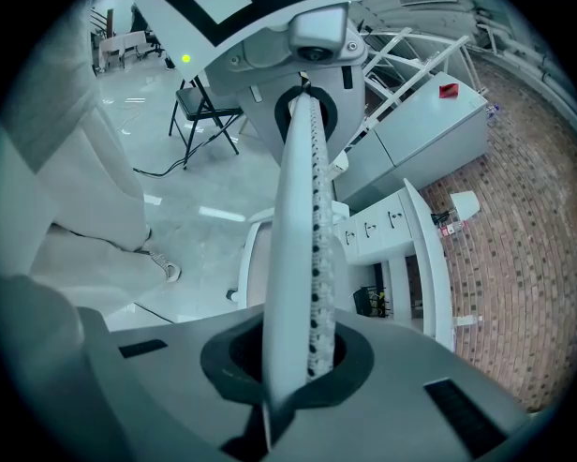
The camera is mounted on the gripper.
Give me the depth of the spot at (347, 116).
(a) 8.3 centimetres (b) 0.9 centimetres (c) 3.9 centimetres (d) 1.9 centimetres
a
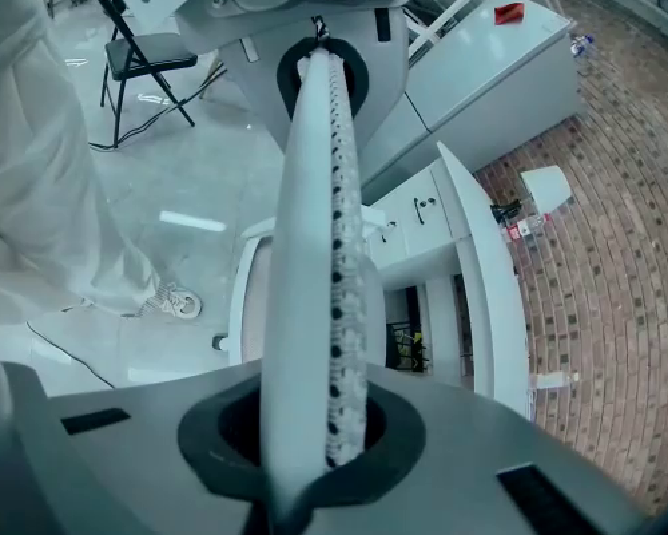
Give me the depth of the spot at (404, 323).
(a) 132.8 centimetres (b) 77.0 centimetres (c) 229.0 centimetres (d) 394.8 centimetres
a
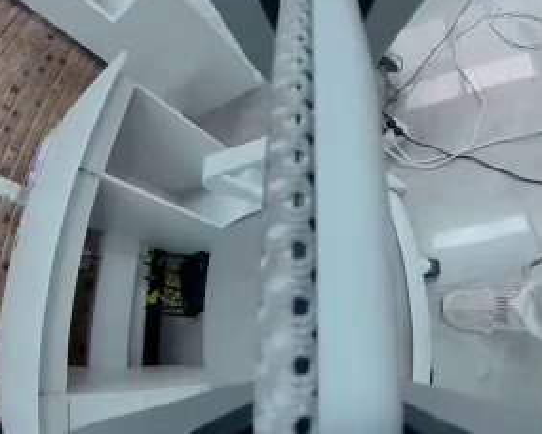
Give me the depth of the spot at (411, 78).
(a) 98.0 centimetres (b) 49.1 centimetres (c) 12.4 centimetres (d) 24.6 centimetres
a
